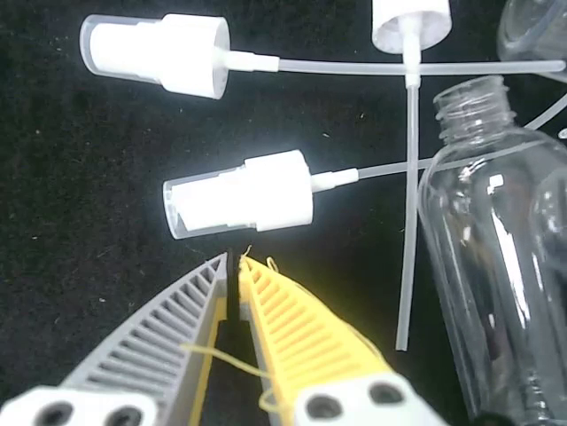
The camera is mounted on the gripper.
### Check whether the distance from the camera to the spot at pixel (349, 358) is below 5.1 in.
yes

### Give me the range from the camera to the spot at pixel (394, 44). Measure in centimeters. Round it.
13

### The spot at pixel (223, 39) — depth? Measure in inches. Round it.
5

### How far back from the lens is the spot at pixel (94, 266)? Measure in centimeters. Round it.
13

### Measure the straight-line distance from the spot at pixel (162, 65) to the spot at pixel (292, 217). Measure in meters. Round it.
0.06

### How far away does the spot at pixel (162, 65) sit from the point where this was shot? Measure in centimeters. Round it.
11

